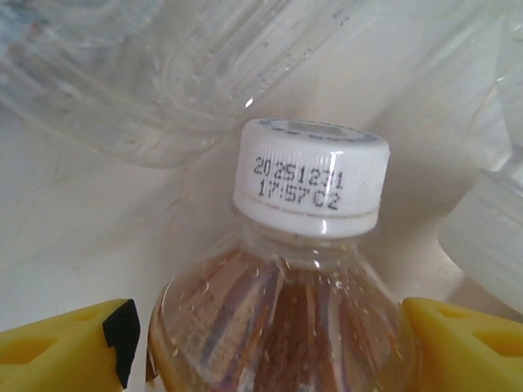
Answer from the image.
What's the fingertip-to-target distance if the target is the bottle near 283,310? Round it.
3 centimeters
